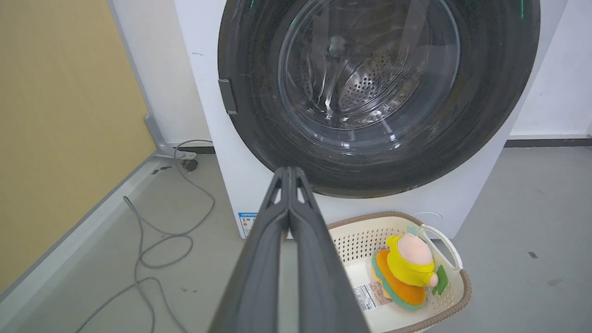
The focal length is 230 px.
### Is the white washing machine at 244,176 farther from the camera than the surface at 213,193? Answer in JSON.
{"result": false}

### How far away does the cream perforated basket at 457,286 sit from the point where this was shot, in mm? Answer in JSON.
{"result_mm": 415}

### Which one is deeper in the image, the yellow wall at 60,115 or the surface at 423,78? Answer in JSON.
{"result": "yellow wall at 60,115"}

